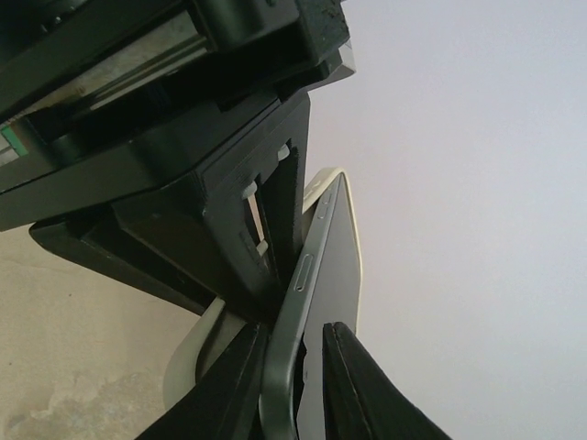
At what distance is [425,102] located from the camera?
1.609 ft

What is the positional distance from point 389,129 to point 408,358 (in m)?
0.325

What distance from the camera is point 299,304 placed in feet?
0.315

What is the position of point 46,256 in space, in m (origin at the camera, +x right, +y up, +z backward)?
(-0.218, -0.034, -0.313)

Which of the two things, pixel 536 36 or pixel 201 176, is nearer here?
pixel 201 176

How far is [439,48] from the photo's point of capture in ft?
1.577

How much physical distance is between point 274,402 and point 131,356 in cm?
32.2

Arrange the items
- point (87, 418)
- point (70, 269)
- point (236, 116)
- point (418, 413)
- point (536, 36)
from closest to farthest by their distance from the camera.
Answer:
point (418, 413) → point (236, 116) → point (87, 418) → point (70, 269) → point (536, 36)

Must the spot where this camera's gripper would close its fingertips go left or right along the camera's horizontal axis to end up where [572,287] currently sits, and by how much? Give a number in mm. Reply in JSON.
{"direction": "right", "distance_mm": 311}

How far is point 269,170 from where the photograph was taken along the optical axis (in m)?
0.089

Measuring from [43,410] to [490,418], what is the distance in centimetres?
47.7

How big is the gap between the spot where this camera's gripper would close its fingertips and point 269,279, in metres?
0.018

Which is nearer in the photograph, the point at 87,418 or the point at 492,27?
the point at 87,418

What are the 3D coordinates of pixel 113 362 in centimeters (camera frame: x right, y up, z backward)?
(-16.6, -13.3, -32.7)

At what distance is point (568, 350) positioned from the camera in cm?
39.8

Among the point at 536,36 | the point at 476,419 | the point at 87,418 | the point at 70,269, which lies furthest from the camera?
the point at 476,419

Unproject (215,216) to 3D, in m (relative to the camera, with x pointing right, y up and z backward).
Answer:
(-0.015, 0.000, -0.069)

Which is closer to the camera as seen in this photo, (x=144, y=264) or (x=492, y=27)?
(x=144, y=264)

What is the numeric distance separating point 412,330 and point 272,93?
0.477 m

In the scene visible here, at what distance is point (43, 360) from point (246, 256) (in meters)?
0.296

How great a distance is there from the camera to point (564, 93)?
0.403 metres

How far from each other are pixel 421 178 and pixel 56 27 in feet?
1.603

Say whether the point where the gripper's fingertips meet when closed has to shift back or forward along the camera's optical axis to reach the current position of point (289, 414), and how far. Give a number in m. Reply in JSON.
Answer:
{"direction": "back", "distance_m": 0.022}

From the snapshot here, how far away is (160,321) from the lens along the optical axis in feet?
1.247

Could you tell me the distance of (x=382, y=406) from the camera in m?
0.056

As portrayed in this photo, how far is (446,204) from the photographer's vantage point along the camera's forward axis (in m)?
0.473

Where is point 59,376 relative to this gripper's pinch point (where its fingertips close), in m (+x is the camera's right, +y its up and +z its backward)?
(-0.192, -0.096, -0.194)
